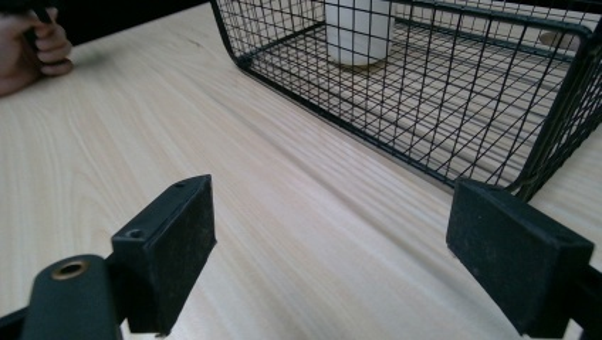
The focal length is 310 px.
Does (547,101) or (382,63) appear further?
(382,63)

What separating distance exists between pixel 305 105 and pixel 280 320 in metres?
0.18

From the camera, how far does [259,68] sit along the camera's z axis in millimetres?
349

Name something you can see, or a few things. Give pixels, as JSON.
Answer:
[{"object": "cup", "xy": [358, 29]}]

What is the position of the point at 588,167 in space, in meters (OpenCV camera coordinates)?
(0.182, -0.002, 0.193)

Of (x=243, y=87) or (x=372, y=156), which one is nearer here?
(x=372, y=156)

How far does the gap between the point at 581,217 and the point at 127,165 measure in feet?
1.02

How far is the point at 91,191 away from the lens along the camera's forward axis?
23.5 centimetres

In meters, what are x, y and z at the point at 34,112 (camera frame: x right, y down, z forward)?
(-0.299, -0.066, 0.345)

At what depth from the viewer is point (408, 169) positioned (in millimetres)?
211

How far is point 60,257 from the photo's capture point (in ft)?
0.63

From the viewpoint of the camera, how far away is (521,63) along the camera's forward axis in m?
0.28

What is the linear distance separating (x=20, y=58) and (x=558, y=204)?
0.56 m

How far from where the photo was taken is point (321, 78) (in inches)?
12.34

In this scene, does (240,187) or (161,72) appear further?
(161,72)

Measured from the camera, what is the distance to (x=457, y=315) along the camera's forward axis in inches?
5.57

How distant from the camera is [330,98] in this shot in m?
0.28

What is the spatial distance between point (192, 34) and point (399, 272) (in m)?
0.46
